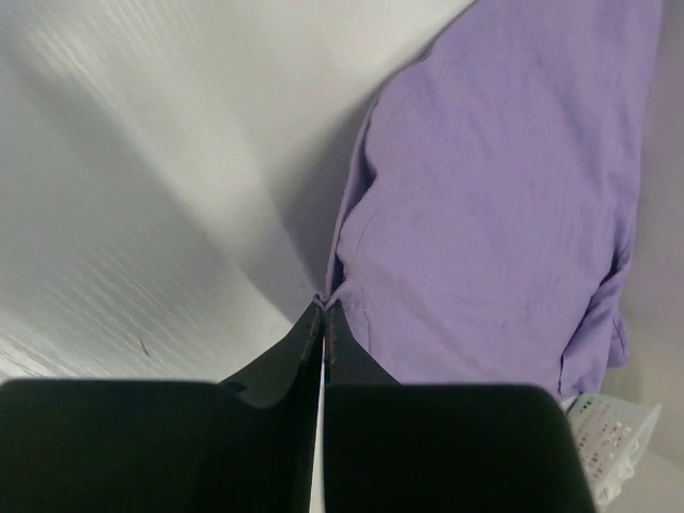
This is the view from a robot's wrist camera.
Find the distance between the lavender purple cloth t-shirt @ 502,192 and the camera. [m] ~0.295 meters.
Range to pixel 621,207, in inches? ~17.6 inches.
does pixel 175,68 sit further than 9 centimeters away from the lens Yes.
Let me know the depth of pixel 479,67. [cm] ~24.2 centimeters.
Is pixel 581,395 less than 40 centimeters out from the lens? No.
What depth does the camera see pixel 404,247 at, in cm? ~24.6 centimeters.
